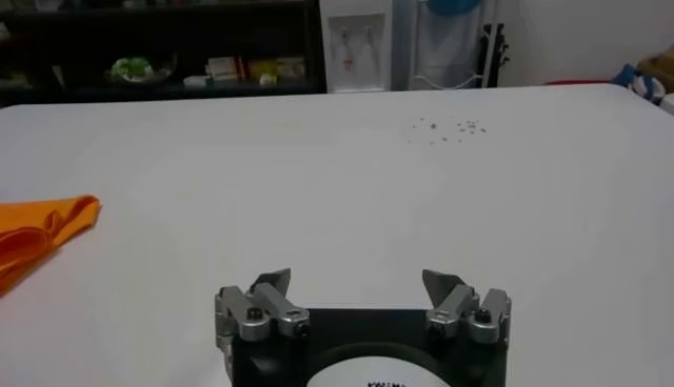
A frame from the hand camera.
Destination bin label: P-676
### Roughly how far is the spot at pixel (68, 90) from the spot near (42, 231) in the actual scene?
2016 millimetres

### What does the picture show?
A robot gripper faces a white table with an orange cloth at the left and a small scatter of dark specks towards the back, with dark shelves behind it.

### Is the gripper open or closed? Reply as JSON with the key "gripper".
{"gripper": "open"}

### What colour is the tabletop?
The tabletop is white.

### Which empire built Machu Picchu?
The Inca Empire

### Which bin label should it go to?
Bin P-676

